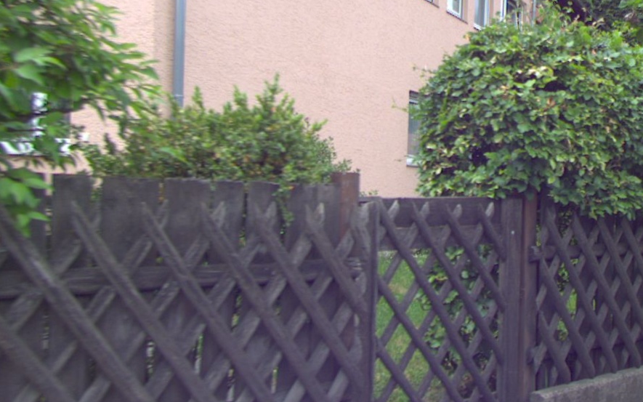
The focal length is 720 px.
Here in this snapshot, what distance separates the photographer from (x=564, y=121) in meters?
3.48

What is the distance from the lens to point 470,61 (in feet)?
12.4

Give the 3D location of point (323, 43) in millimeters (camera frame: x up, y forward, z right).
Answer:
(1915, 9180, 48)

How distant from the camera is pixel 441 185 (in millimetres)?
3857

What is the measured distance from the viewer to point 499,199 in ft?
11.3

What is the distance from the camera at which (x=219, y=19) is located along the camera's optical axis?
7622mm

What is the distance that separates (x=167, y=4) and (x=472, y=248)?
452 cm

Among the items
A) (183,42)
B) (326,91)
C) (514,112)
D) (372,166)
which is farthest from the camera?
(326,91)

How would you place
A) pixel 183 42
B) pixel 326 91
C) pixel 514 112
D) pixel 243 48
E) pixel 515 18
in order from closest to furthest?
1. pixel 514 112
2. pixel 515 18
3. pixel 183 42
4. pixel 243 48
5. pixel 326 91

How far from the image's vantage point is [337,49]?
9467 millimetres

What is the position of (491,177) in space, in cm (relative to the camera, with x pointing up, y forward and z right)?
(11, 351, 85)

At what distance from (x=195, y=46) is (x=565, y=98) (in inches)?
181

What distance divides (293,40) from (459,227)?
582 centimetres

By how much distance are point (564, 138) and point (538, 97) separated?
25 cm

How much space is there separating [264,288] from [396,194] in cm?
283

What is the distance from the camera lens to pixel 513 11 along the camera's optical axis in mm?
3897

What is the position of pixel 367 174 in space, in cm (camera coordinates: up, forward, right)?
(10, 292, 19)

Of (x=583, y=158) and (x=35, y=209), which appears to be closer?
(x=35, y=209)

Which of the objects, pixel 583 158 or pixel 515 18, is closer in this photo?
pixel 583 158

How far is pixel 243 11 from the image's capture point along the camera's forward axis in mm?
7925

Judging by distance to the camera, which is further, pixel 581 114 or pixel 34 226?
pixel 581 114

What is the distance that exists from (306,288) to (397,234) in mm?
3173

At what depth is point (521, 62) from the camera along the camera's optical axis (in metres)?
3.64
